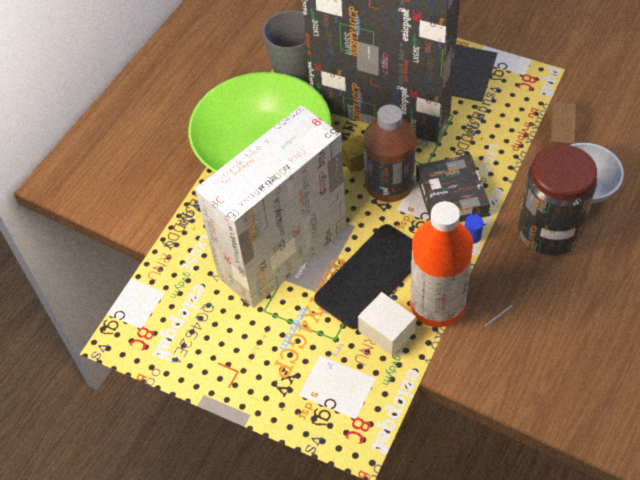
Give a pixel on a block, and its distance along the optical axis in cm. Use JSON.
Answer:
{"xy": [562, 124], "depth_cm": 132.7}

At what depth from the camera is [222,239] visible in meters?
1.135

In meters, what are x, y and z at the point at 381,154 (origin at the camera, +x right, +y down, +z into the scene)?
(0.076, -0.105, 1.221)

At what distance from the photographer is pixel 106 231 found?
4.262 feet

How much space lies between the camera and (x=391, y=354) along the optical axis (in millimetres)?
1172

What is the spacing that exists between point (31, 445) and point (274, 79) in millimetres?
889

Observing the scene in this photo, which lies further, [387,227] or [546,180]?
[387,227]

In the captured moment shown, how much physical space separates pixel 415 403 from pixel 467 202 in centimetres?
67.1

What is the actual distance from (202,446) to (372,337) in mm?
736

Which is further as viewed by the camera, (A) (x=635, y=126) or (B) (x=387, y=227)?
(A) (x=635, y=126)

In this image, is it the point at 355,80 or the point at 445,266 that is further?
the point at 355,80

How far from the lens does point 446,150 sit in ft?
4.405

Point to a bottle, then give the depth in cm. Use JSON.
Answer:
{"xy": [440, 267], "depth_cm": 108.2}

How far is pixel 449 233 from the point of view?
1063 millimetres

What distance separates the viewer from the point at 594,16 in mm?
1470

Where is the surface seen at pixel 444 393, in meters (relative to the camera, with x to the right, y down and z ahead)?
(0.144, 0.177, 1.145)

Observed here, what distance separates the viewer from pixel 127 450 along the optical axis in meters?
1.812

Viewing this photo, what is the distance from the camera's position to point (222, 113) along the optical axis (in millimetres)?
1369

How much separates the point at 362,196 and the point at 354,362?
244 millimetres
